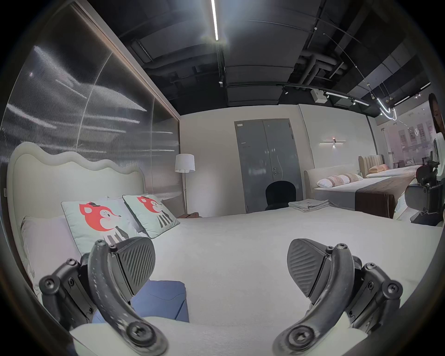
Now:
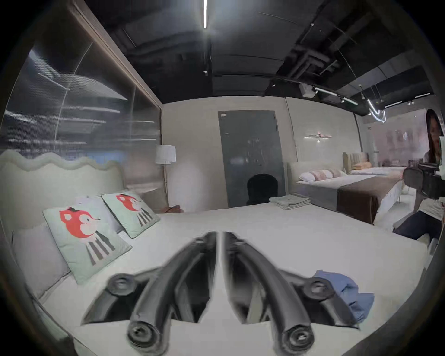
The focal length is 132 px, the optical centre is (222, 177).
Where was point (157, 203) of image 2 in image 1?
[176, 210]
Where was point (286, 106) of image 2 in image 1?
[300, 113]
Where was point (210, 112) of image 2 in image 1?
[226, 123]
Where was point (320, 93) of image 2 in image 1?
[332, 98]
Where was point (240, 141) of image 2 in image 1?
[257, 150]
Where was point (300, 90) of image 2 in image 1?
[312, 96]
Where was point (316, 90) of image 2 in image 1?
[328, 95]
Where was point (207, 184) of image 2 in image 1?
[225, 193]
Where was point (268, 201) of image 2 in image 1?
[286, 205]
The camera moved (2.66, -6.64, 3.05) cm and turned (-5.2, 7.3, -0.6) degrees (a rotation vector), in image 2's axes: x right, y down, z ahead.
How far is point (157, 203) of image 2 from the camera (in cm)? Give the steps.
Match in image 1: (176, 210)
Lens distortion: too large to triangulate
Depth ≈ 226.8 cm
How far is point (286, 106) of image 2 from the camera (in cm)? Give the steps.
Match in image 1: (300, 113)
Lens distortion: too large to triangulate
Depth ≈ 295.0 cm
